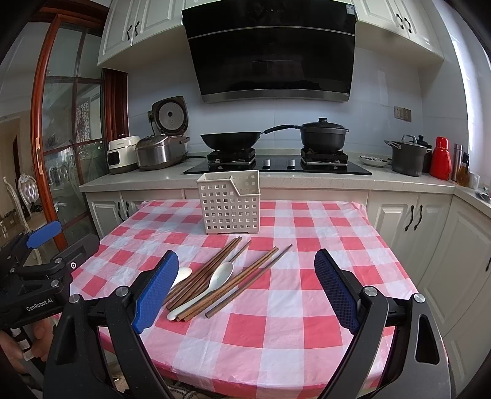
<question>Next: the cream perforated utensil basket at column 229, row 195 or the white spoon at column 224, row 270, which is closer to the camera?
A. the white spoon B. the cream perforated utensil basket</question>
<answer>A. the white spoon</answer>
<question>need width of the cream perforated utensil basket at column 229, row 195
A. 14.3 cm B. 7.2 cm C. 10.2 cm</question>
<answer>A. 14.3 cm</answer>
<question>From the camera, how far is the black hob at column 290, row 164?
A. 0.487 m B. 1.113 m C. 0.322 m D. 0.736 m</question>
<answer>D. 0.736 m</answer>
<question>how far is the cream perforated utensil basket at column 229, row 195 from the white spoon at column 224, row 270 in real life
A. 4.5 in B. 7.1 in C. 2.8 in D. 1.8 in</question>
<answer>B. 7.1 in</answer>
